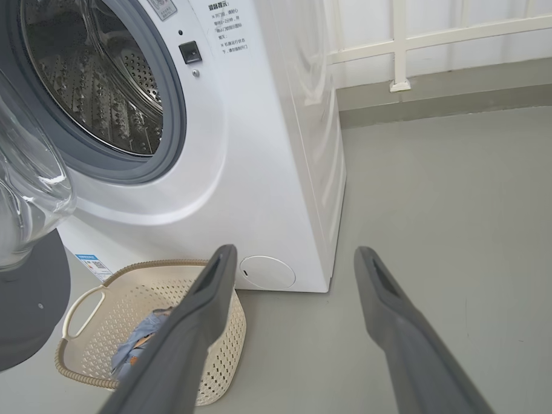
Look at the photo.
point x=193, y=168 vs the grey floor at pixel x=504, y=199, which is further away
The grey floor at pixel x=504, y=199
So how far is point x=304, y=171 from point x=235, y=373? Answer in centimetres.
35.4 centimeters
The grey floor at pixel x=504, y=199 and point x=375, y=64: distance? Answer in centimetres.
66.6 centimeters
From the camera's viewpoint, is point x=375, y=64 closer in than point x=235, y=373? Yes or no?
No
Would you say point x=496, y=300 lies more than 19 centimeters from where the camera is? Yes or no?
Yes
